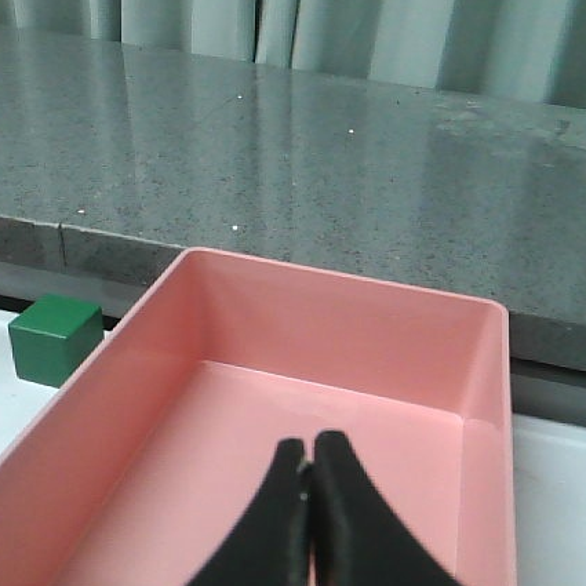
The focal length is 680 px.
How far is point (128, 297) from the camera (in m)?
0.563
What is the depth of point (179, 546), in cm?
39.8
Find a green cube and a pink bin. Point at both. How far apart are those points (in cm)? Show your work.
Green cube: at (53, 337), depth ≈ 49.3 cm
Pink bin: at (243, 352), depth ≈ 54.2 cm
Offset in the image plane ≈ 13.3 cm
Depth offset = 54.2 - 49.3 = 4.9 cm
Straight-line distance = √(offset in the image plane² + depth offset²) = √(13.3² + 4.9²) = 14.2 cm
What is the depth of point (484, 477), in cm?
39.2
